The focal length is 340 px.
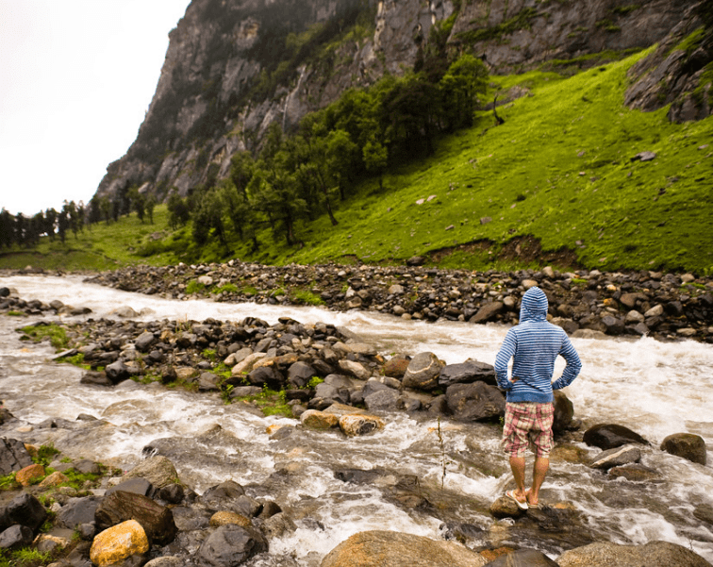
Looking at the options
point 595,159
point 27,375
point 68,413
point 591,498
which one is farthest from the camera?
point 595,159

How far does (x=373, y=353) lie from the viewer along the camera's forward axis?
14.6 meters

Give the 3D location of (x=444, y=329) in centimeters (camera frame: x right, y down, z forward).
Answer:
(473, 248, 1838)

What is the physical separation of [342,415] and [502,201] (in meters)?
34.7

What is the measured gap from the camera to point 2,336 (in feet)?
56.3

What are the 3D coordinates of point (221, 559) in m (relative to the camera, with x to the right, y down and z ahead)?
(-1.72, 3.51, 4.35)

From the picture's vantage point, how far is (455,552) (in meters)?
4.60

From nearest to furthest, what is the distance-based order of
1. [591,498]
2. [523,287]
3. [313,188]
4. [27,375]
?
[591,498]
[27,375]
[523,287]
[313,188]

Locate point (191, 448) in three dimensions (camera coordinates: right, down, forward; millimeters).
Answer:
(-3789, 3800, 7891)

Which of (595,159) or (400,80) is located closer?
(595,159)

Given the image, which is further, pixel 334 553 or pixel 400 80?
pixel 400 80

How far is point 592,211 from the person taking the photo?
26.9m

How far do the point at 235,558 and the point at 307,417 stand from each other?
493cm

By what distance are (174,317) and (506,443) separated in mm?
21843

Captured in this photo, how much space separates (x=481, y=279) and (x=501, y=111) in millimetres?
62579

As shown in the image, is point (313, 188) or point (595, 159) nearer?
point (595, 159)

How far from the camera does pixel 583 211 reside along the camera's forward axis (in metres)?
27.5

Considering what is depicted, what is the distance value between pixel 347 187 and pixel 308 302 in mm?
48424

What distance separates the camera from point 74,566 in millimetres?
4184

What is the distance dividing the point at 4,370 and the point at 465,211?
37965mm

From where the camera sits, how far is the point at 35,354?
1473 cm

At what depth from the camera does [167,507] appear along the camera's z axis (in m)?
5.12

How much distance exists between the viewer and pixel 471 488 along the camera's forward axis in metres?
6.62
